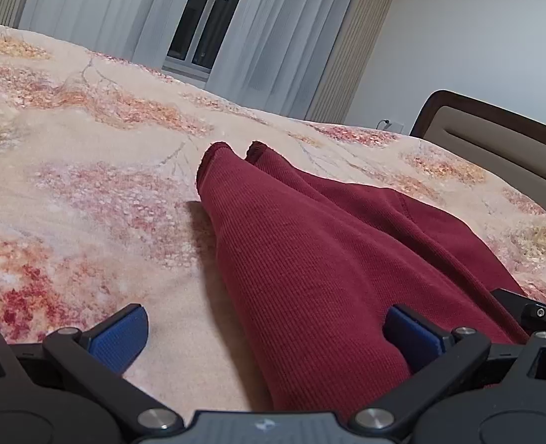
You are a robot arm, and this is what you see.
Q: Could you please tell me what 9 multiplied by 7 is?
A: 9 multiplied by 7 is 63.
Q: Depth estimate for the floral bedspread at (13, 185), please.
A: 0.18 metres.
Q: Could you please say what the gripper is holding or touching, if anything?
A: A dark red piece of fabric
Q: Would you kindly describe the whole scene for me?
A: A dark red piece of fabric is bunched up on a bed with a floral-patterned cover, with a gripper in the foreground. Behind the bed there are pale curtains, part of a window and a plain wall. A headboard with a dark frame is visible on the right.
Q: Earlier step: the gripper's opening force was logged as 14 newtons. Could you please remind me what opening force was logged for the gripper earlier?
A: The logged opening force was 14 newtons.
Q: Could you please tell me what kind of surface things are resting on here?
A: A bed with a floral cover
